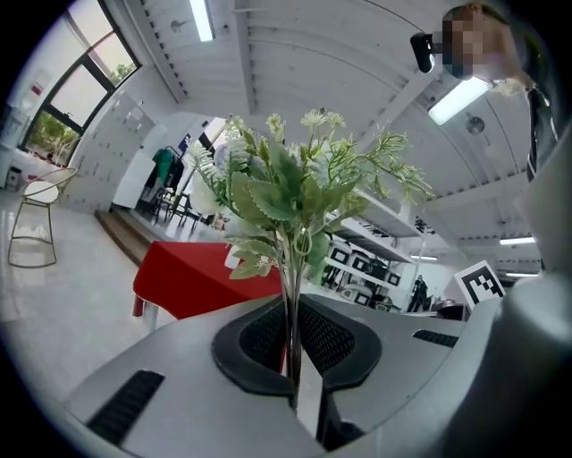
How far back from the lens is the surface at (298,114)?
1.74 m
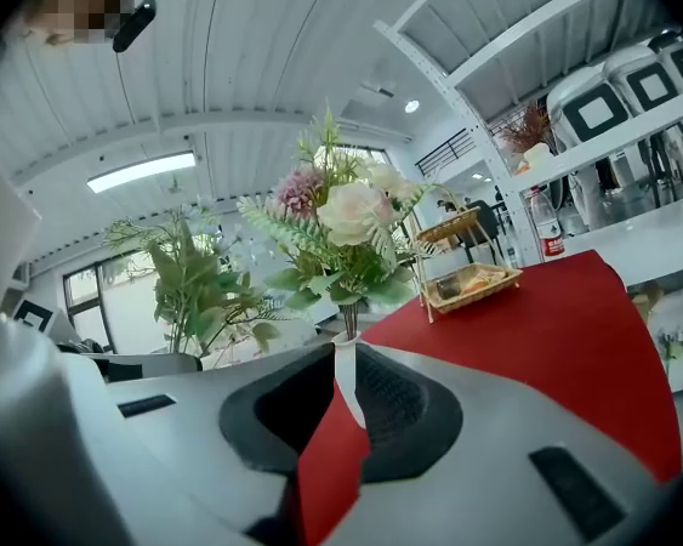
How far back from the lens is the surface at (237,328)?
0.20 m
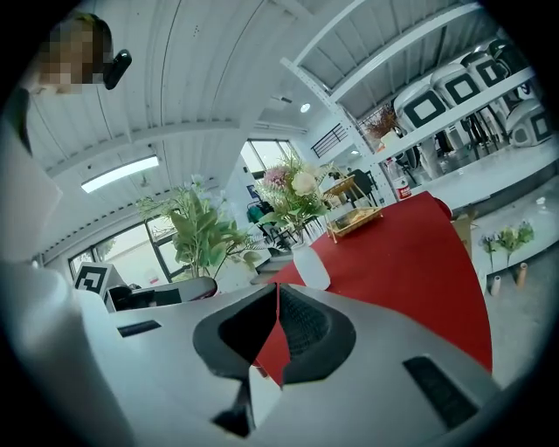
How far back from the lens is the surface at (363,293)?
0.20 m
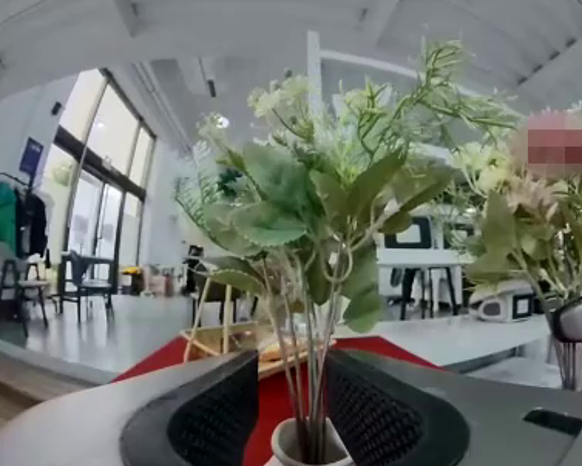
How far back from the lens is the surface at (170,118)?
5.26 m
